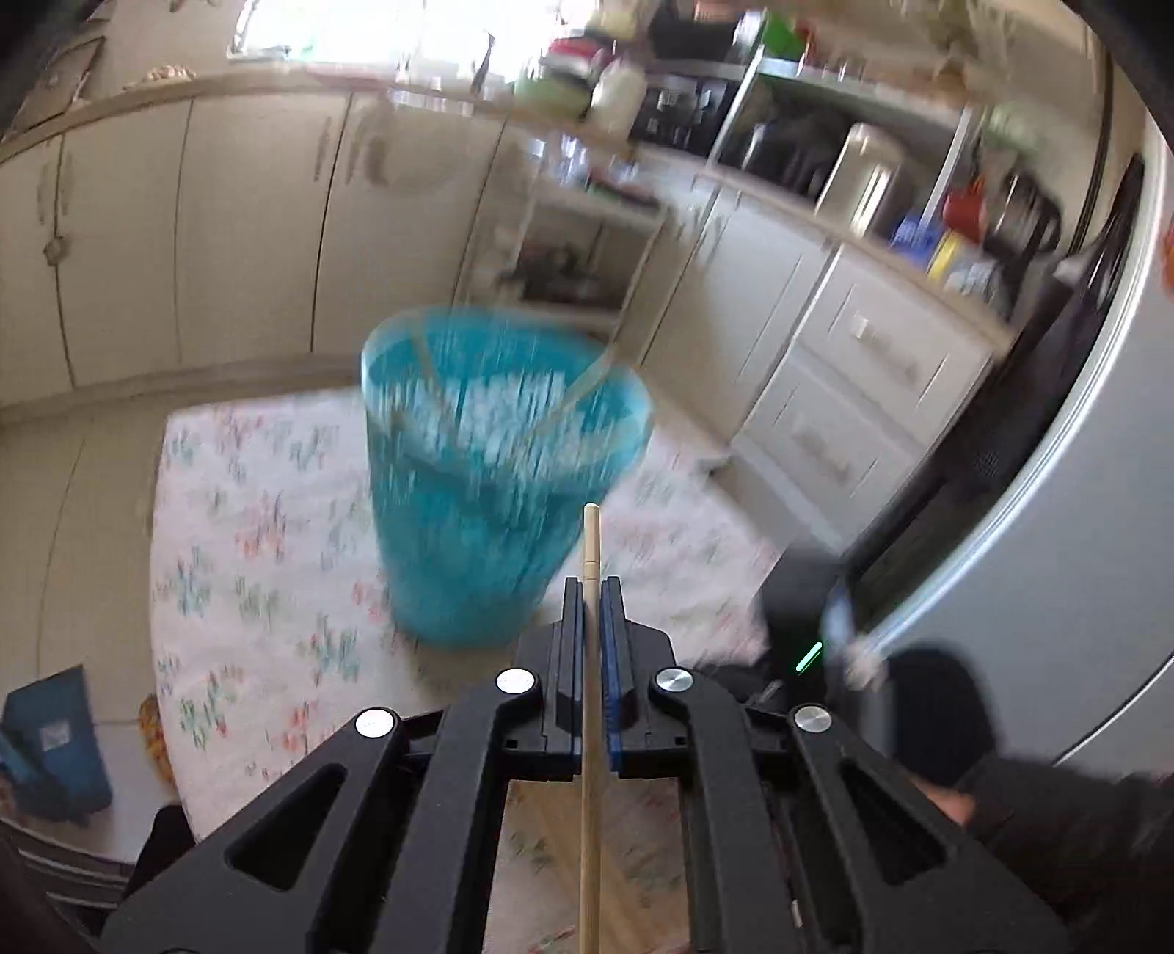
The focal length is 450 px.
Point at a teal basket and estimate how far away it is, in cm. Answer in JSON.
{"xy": [503, 425], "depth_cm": 26.3}
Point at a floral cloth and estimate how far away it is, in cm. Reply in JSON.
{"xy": [275, 637], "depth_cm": 20.8}
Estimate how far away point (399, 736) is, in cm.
6.4
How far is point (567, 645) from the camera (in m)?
0.094
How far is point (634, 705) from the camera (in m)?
0.077
